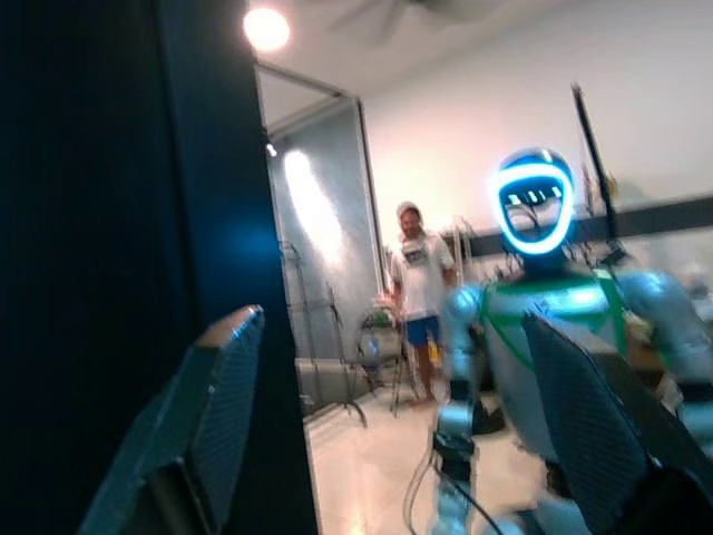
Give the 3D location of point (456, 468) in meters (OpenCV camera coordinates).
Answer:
(0.155, 0.322, 0.701)

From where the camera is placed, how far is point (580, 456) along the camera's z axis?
0.266 ft

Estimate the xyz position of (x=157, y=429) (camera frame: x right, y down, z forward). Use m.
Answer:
(-0.030, 0.026, 0.069)

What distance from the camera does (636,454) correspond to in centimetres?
6.5

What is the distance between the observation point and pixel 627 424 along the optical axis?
0.07 meters

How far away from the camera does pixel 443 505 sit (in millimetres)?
676

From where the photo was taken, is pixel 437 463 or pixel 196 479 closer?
pixel 196 479

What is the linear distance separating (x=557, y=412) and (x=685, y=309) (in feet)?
2.38

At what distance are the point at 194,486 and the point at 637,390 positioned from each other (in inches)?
2.82

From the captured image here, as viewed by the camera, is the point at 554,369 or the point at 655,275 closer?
the point at 554,369

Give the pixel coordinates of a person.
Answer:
(418, 280)

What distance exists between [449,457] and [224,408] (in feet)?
2.34

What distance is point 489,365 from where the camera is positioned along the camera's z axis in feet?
2.62

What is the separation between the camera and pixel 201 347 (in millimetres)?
85

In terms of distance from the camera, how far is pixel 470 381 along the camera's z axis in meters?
0.78

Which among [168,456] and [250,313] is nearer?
[168,456]

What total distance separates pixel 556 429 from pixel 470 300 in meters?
0.74

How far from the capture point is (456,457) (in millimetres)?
708
